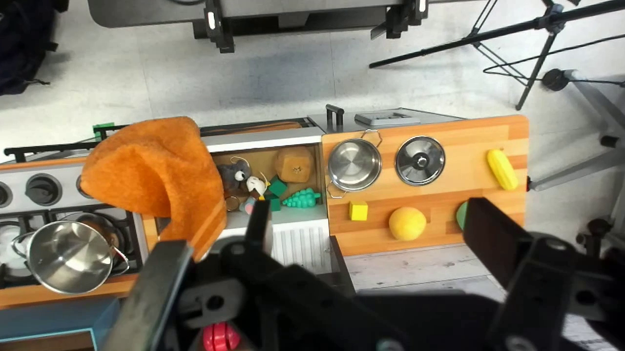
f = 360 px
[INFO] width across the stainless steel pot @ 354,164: 10.2 centimeters
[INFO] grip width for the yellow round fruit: 6.7 centimeters
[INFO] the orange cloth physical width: 25.6 centimeters
